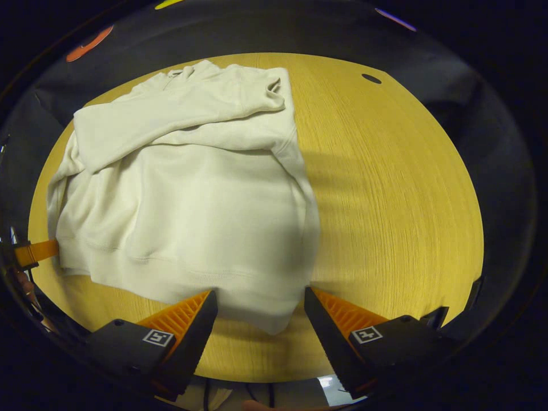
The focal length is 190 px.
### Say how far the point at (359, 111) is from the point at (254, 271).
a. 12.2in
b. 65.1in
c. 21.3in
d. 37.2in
a

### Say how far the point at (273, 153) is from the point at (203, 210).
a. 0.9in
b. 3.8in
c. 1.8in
b

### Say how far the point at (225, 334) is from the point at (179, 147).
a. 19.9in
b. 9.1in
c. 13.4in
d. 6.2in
b

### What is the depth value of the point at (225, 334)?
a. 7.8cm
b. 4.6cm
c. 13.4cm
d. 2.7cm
c

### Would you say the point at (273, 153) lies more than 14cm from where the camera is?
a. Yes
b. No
a

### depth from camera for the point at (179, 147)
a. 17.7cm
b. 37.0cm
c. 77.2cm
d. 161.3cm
a

